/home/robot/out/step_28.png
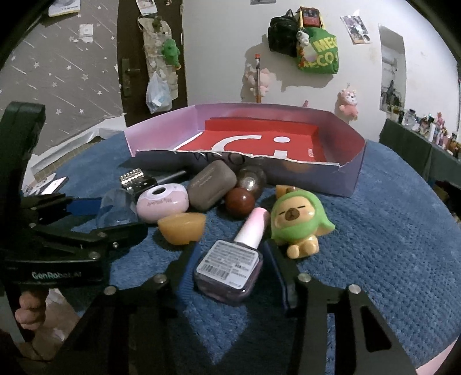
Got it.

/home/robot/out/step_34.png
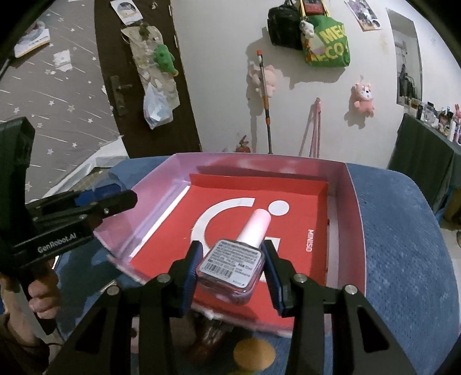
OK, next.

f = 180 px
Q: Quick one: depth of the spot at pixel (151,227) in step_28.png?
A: 15.2 cm
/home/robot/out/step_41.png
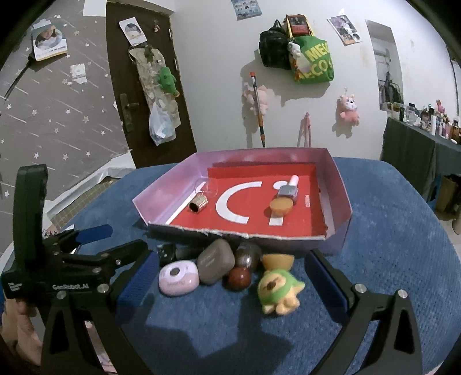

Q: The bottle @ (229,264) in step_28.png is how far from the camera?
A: 9.8 cm
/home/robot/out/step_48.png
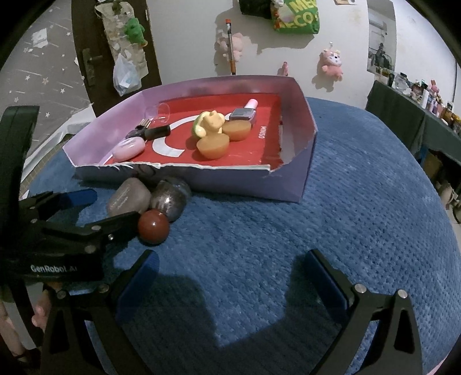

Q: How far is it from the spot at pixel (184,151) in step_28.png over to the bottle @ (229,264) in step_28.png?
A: 14.2 cm
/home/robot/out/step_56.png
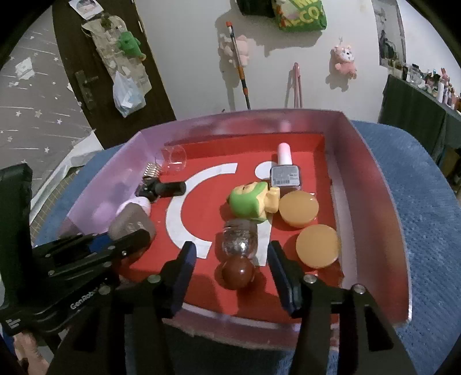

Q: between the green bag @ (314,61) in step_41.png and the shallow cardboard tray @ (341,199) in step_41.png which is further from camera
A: the green bag
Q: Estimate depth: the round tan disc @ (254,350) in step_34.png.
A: 11.2 cm
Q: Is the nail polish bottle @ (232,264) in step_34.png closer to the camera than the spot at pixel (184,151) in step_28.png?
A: yes
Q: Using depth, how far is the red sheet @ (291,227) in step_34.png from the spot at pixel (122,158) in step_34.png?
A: 90.5 cm
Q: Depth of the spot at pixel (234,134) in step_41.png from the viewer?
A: 153.4 cm
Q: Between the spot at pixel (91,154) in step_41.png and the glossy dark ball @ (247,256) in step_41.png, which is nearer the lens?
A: the glossy dark ball @ (247,256) in step_41.png
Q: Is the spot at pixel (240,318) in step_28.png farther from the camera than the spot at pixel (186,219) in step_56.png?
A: no
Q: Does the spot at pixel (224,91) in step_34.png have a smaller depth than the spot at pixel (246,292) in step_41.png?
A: no
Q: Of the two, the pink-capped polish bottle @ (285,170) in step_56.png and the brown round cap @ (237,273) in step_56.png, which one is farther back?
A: the pink-capped polish bottle
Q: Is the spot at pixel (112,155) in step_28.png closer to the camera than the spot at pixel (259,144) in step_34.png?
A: yes
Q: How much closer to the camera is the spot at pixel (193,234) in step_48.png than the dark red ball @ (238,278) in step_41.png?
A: 4.1 cm
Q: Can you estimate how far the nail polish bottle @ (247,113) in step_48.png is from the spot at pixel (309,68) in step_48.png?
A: 128.3 cm
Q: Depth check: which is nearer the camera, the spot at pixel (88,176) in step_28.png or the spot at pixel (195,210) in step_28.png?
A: the spot at pixel (195,210) in step_28.png
